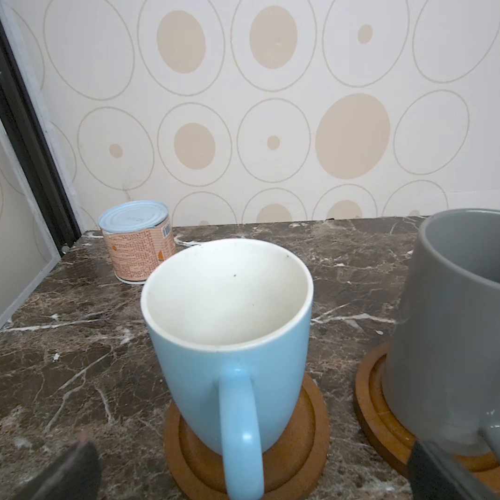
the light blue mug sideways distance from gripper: Left: 2 cm
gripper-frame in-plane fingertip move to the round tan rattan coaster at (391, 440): Right: 8 cm, then down: 8 cm
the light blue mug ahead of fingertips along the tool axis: 11 cm
